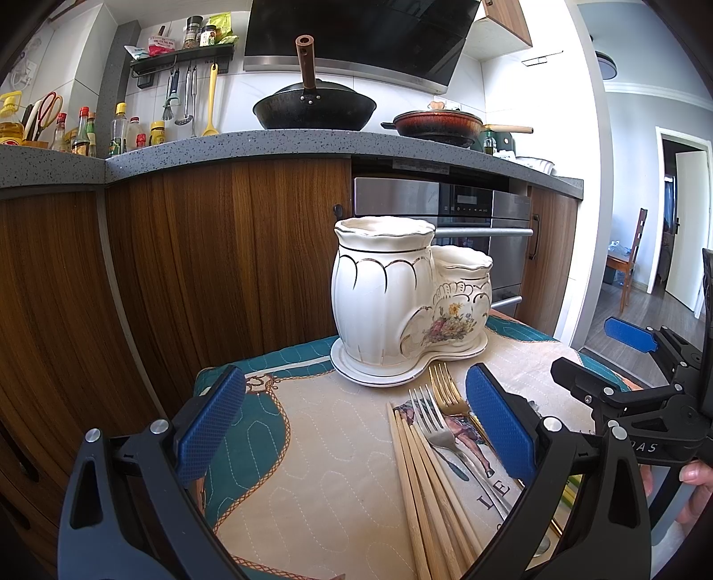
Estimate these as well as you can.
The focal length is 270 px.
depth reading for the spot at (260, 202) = 17.1 inches
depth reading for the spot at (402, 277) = 8.1 inches
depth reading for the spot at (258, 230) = 17.7 inches
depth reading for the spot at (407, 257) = 8.1 inches
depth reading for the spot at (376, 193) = 20.1 inches
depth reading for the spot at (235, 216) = 16.7 inches
